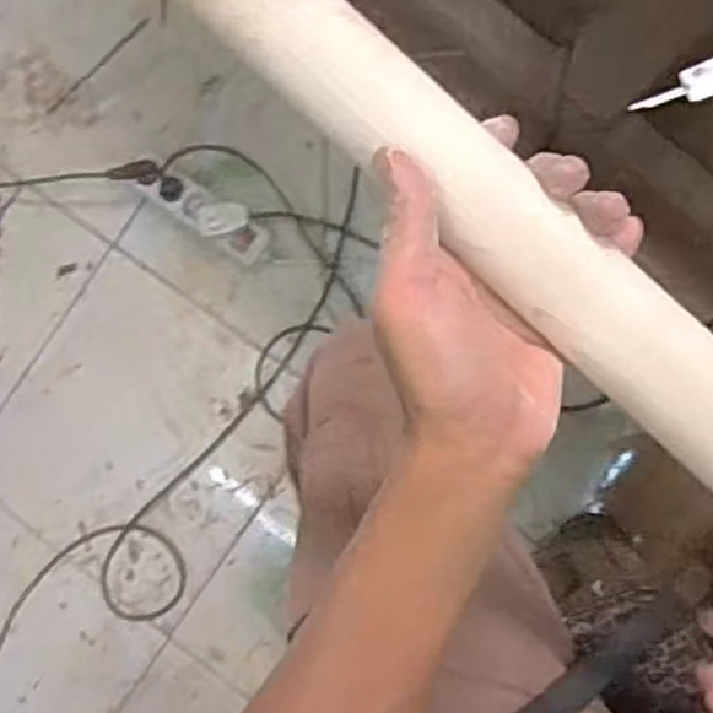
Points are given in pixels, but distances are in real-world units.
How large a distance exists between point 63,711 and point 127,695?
9.0 centimetres

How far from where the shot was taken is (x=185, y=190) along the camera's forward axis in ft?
3.818

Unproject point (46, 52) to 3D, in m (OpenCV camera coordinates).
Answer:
(-0.442, -0.422, 1.263)

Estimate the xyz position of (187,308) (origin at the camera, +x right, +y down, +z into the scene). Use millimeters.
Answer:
(-234, -57, 1166)

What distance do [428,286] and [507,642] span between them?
299mm

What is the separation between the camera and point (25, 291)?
1220mm

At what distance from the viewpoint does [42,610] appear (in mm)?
1121

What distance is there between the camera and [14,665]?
1113 millimetres

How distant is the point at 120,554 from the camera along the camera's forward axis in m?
1.113

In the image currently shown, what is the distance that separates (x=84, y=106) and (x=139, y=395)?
0.434m

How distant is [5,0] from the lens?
1.258 m

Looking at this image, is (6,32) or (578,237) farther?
(6,32)

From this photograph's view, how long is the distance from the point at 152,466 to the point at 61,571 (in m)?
0.193

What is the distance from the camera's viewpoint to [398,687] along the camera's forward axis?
0.338 m

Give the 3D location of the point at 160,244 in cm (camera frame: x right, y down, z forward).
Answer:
(-27.3, -14.6, 119.0)

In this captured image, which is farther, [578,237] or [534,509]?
[534,509]

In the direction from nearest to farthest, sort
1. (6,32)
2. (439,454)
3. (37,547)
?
(439,454)
(37,547)
(6,32)

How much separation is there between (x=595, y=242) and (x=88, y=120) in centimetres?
107.7

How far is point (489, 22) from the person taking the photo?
3.020ft

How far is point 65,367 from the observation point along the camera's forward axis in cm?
120.0

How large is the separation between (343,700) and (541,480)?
720 mm

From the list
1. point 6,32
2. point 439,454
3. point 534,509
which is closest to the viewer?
point 439,454
